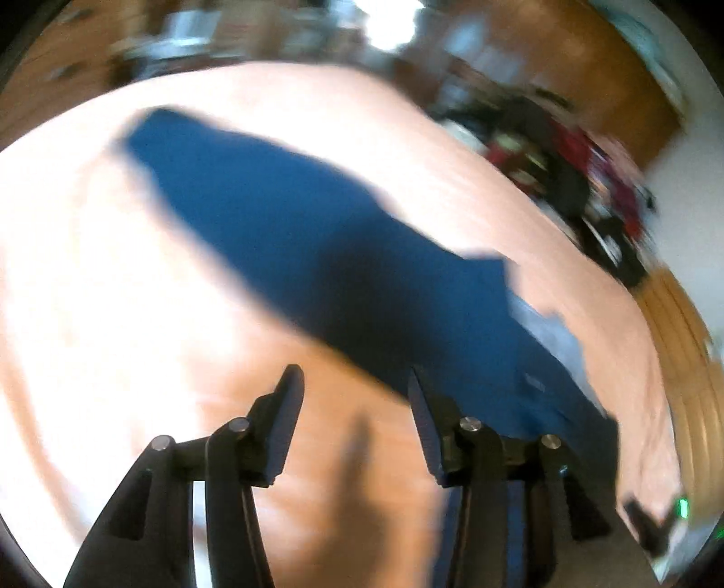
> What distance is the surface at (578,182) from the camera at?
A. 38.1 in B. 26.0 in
A
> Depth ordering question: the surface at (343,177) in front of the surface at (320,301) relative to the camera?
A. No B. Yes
A
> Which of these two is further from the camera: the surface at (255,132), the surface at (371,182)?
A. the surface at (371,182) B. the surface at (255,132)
A
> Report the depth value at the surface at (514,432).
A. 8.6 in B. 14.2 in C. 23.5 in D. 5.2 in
A
